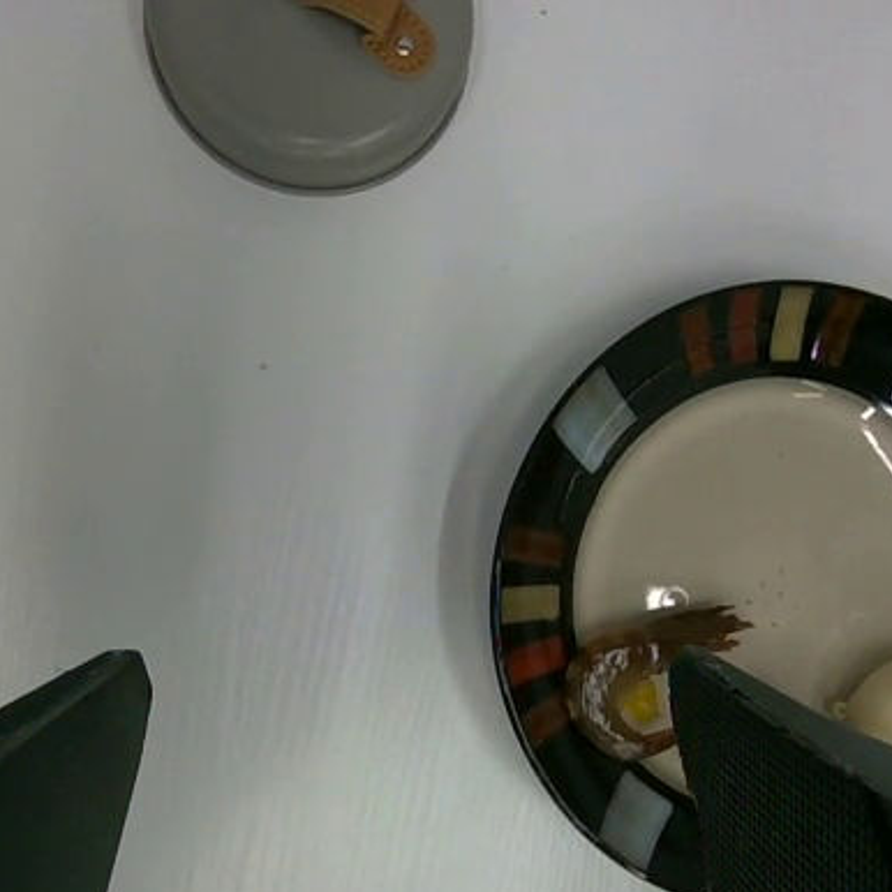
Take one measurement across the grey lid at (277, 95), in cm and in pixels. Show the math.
Actual size ≈ 9.6 cm
Edges: (167, 95), (458, 95)
Size in pixels = 458 − 167 = 291 px
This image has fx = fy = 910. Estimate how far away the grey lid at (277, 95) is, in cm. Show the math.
Depth = focal length × actual size / size in pixels = 910 × 9.6 / 291 = 30.0 cm
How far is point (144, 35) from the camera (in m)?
0.30
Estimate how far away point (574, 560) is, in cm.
31.4
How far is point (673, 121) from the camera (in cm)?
32.7
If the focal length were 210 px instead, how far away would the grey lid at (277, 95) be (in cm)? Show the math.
Depth = focal length × actual size / size in pixels = 210 × 9.6 / 291 = 6.9 cm
